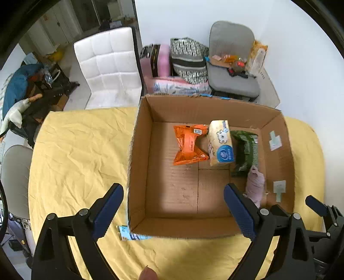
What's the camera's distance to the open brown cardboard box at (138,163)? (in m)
About 0.230 meters from the camera.
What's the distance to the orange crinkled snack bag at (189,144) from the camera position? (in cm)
26.5 centimeters, roughly.
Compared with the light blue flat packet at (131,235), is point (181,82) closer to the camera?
No.
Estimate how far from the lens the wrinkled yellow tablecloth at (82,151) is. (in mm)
310 millimeters from the camera.
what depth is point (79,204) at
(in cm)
The depth is 26.4 centimeters.
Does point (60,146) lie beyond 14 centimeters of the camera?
Yes.
